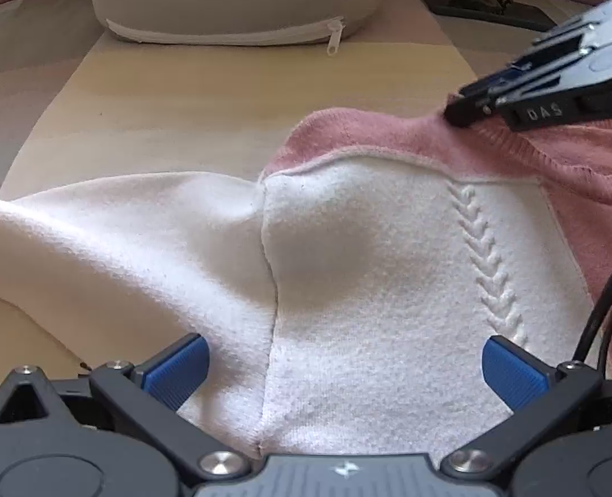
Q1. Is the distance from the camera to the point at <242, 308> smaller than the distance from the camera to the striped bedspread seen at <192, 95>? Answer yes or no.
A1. Yes

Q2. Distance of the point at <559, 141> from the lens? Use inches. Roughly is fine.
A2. 10

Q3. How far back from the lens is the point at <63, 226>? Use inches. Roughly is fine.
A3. 7

